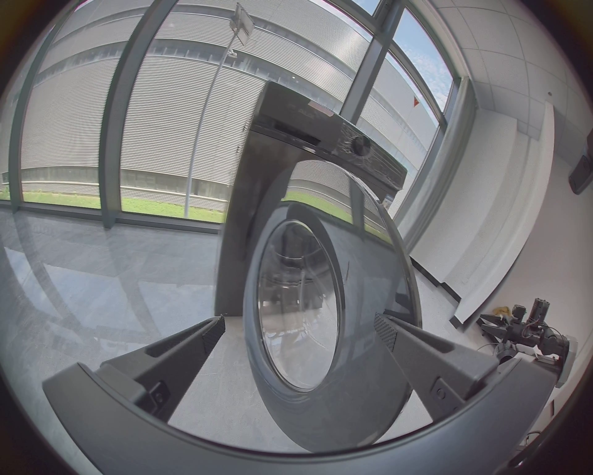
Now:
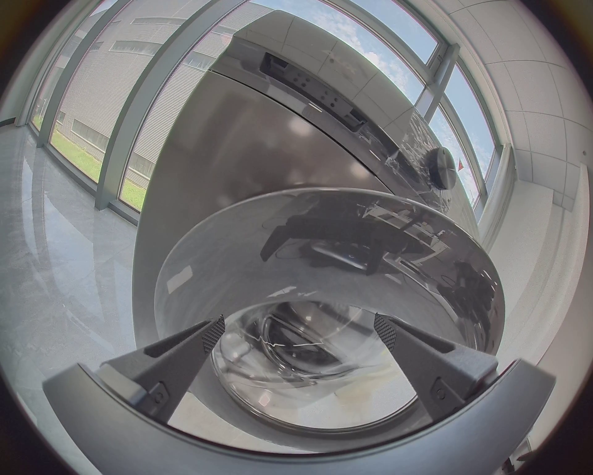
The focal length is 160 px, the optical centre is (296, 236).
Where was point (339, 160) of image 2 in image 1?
[311, 159]
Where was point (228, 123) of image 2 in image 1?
[266, 155]
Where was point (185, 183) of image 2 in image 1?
[252, 182]
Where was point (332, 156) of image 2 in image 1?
[308, 158]
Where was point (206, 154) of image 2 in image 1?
[260, 169]
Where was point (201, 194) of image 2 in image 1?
[260, 185]
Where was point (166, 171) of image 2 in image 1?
[241, 179]
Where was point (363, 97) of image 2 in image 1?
[317, 130]
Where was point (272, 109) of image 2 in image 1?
[282, 145]
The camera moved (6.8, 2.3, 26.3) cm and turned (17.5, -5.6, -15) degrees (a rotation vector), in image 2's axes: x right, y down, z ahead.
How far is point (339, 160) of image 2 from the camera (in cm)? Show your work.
Same point in image 1: (311, 159)
Lens distortion: too large to triangulate
Depth: about 15.0 cm
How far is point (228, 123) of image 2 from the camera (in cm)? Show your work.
Same point in image 1: (266, 155)
Lens distortion: too large to triangulate
Depth: about 12.4 cm
